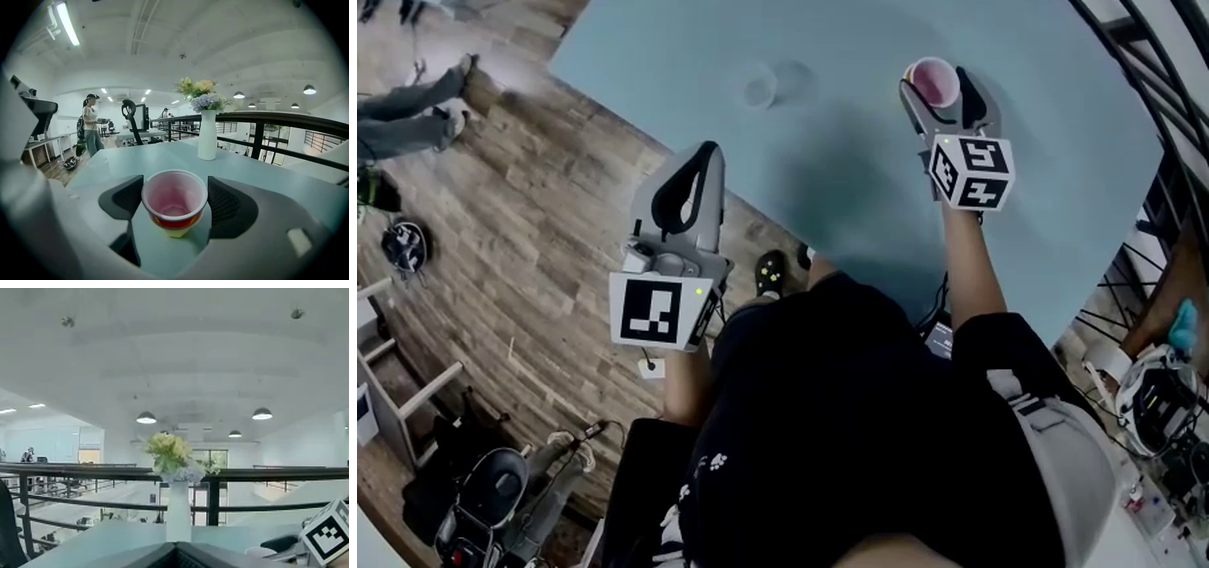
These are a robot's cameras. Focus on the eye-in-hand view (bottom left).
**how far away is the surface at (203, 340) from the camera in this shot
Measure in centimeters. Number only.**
366.3

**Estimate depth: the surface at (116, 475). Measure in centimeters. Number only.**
101.4

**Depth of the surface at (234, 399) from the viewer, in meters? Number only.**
5.604

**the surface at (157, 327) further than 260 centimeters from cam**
Yes.

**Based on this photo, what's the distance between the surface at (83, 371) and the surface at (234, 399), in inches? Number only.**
174.1

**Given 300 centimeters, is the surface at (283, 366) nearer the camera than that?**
No.

